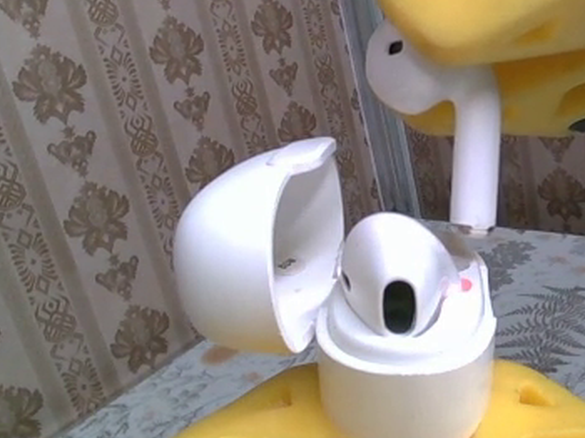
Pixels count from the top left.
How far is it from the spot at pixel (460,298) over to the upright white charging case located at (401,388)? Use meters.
The spot at pixel (460,298) and the upright white charging case located at (401,388) are 0.013 meters apart.
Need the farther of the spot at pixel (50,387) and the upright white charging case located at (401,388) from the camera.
Of the two, the spot at pixel (50,387) and the upright white charging case located at (401,388), the farther is the spot at pixel (50,387).
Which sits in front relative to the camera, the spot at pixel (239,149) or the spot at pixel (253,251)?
In the comparison between the spot at pixel (239,149) and the spot at pixel (253,251), the closer to the camera is the spot at pixel (253,251).
